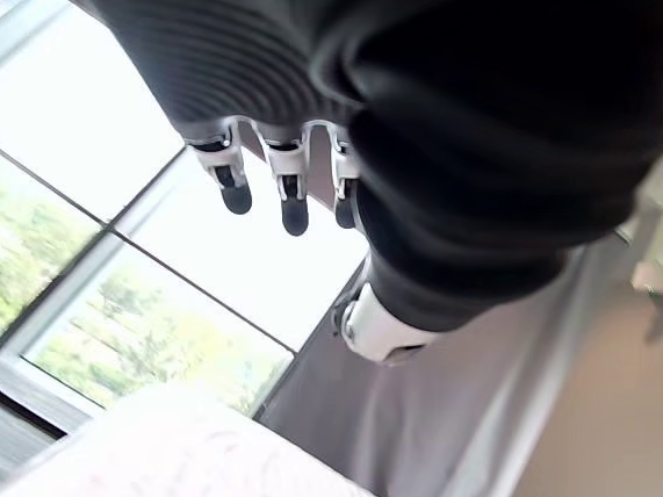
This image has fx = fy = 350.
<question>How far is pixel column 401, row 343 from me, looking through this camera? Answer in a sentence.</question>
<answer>I'd say 5.7 in.</answer>
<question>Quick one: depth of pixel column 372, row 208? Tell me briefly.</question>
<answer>3.5 in or so.</answer>
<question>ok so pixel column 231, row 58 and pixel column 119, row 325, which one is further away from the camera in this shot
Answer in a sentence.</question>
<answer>The farther one is pixel column 119, row 325.</answer>
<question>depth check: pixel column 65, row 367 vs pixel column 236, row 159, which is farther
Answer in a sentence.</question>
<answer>Pixel column 65, row 367 is deeper.</answer>
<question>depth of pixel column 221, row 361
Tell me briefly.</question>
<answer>Somewhere near 80.6 in.</answer>
